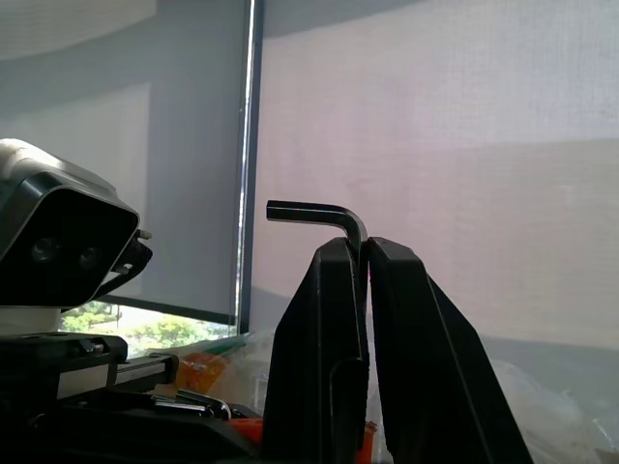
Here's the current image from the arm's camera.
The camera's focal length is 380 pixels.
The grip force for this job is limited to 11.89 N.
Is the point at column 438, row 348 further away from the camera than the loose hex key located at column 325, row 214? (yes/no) No
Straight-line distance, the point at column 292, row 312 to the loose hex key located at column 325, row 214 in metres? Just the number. 0.039
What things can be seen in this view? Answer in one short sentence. There are black gripper fingers, a hex key, a white and black device, pale window blinds, clear plastic bags, some orange items and greenery outside.
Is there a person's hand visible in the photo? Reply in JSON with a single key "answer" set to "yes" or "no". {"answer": "no"}
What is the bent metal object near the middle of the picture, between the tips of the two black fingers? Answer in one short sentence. It is a hex key.
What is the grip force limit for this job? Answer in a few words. 11.89 N
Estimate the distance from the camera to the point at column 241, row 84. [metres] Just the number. 0.843
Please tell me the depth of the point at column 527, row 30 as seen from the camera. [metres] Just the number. 0.599
